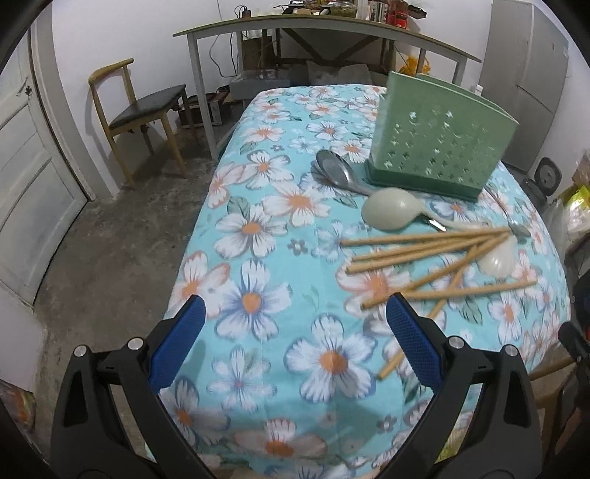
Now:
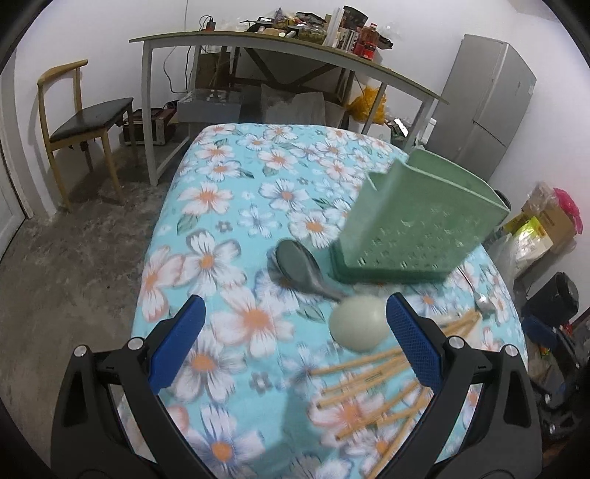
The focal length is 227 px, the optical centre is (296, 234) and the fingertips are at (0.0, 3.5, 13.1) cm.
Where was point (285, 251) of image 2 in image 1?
[324, 158]
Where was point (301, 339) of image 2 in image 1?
[336, 218]
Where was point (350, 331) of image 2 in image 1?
[378, 214]
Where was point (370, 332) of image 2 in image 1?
[397, 216]
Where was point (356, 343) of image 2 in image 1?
[384, 224]
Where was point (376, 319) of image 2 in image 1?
[403, 207]
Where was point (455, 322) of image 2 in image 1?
[485, 230]
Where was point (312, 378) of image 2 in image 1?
[343, 248]
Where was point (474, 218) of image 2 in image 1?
[480, 124]
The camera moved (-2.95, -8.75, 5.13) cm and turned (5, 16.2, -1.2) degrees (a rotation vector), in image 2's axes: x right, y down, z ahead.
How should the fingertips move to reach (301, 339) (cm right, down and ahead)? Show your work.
Match in image 1: (336, 218)
Lens distortion: too large to triangulate
Depth ≈ 18.1 cm
Right of the camera ≈ 0.4 cm
Down from the camera ≈ 9.1 cm
Offset = (right, down, depth) - fingertips = (0.4, 9.1, 18.1) - (0.0, 3.5, 13.1) = (0.4, 5.6, 5.0) cm
Is that point where the fingertips would close? no
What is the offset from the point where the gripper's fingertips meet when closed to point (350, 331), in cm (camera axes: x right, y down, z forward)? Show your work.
Match in image 1: (378, 214)
Lens distortion: too large to triangulate
Depth ≈ 18.3 cm
Right of the camera ≈ 4.7 cm
Down from the camera ≈ 8.6 cm
Offset = (right, down, depth) - fingertips = (4.7, 8.6, 18.3) - (0.0, 3.5, 13.1) = (4.7, 5.1, 5.2) cm
Is that point where the fingertips would close? no
